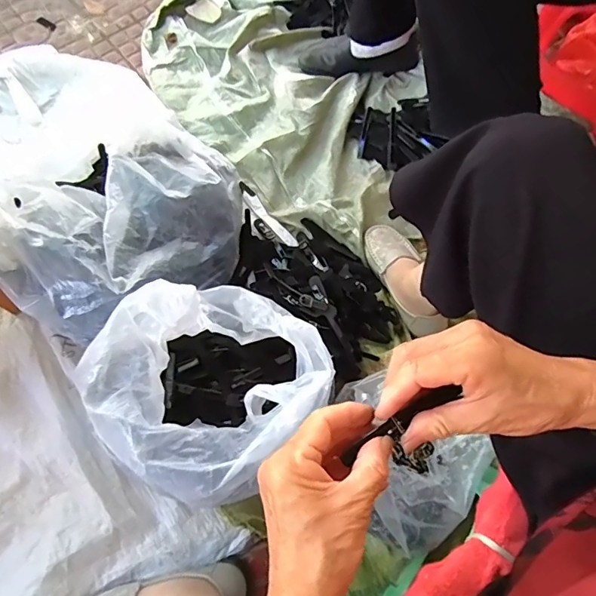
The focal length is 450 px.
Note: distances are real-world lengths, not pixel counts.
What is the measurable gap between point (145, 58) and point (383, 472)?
1.000m

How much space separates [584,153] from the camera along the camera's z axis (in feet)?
1.163

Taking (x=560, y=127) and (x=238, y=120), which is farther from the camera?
(x=238, y=120)

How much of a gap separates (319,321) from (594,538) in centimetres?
40.4

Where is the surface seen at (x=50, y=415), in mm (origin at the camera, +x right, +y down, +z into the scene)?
(-368, 175, 665)

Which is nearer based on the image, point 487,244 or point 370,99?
point 487,244

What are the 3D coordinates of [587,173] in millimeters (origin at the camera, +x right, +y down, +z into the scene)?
(230, -99, 355)

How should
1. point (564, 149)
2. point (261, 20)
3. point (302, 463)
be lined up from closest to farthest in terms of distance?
point (302, 463) < point (564, 149) < point (261, 20)

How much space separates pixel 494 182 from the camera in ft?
1.147

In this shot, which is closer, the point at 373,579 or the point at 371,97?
the point at 373,579

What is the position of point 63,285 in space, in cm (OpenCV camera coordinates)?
(-31.1, -1.7, 59.2)

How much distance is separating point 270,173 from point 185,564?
641mm

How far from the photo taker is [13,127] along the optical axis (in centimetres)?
86.8

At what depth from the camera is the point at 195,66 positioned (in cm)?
94.1

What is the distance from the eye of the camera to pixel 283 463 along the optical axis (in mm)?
251

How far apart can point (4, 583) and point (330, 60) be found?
1.019 meters

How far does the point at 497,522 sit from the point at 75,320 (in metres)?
0.563

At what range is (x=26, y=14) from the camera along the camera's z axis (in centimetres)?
100.3

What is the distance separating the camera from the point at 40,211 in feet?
2.054

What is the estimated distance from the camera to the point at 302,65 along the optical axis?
0.921 m

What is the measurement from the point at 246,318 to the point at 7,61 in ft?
2.564

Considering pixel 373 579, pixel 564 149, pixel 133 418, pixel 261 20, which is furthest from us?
pixel 261 20

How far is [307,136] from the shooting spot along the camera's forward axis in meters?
0.850
